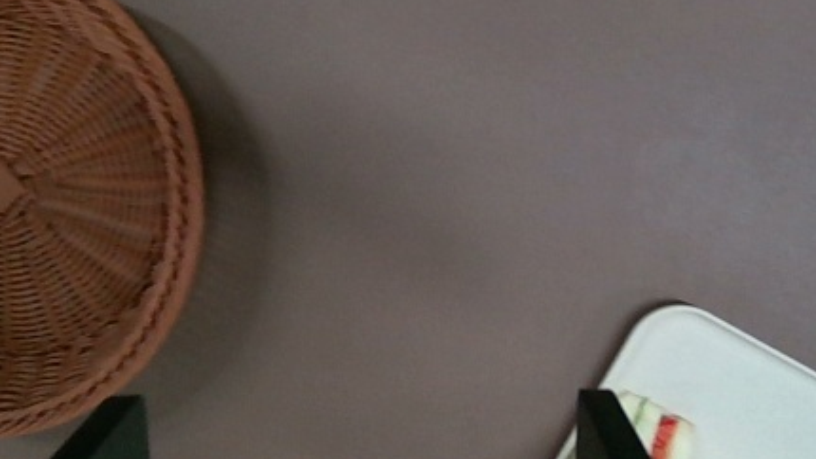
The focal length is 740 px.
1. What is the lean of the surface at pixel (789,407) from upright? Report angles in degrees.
~90°.
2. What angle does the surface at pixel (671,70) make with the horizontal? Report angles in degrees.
~0°.
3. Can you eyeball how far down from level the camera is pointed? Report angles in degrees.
~78°.
